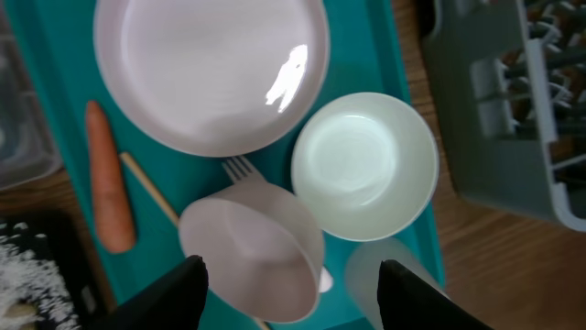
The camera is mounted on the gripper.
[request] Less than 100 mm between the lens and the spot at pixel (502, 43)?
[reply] no
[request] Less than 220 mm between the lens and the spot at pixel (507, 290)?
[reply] no
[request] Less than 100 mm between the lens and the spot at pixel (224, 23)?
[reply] no
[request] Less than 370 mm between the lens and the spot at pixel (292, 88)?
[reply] yes
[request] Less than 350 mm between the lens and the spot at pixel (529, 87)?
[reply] yes
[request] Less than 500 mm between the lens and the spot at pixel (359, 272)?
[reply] yes
